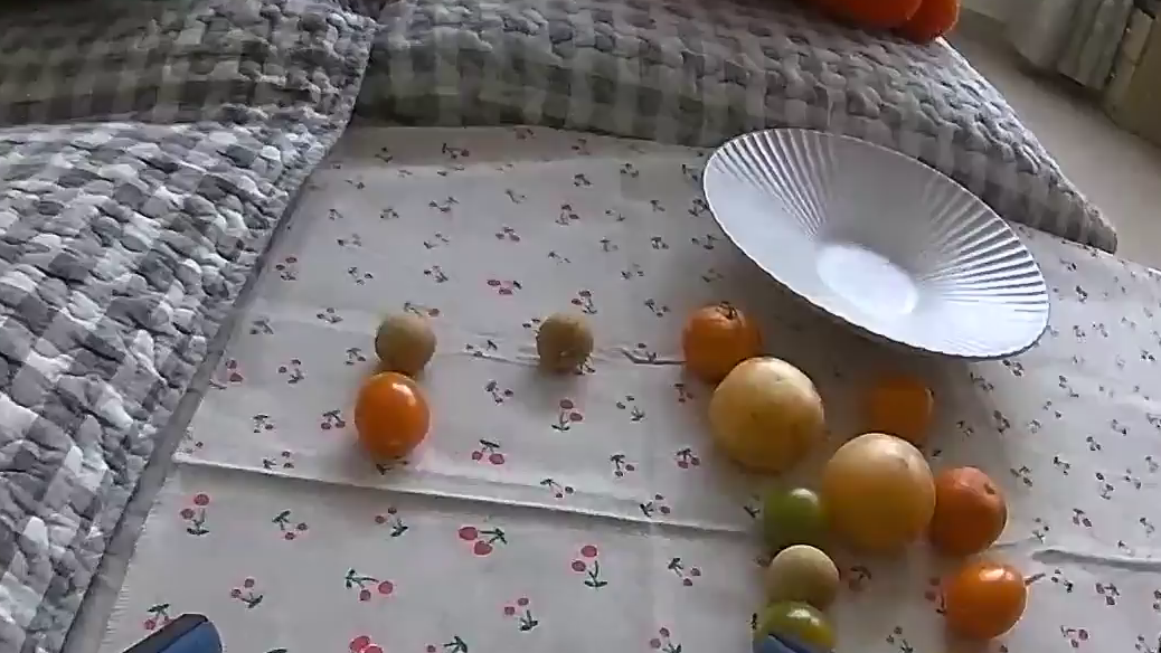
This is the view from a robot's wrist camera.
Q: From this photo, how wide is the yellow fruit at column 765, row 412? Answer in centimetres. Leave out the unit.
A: 4.8
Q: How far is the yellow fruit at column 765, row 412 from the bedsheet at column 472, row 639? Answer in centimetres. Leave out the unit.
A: 15.5
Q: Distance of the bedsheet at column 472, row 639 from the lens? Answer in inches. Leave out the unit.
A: 11.4
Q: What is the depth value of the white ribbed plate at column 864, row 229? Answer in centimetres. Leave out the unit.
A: 47.2
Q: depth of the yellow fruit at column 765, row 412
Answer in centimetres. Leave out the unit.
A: 33.8
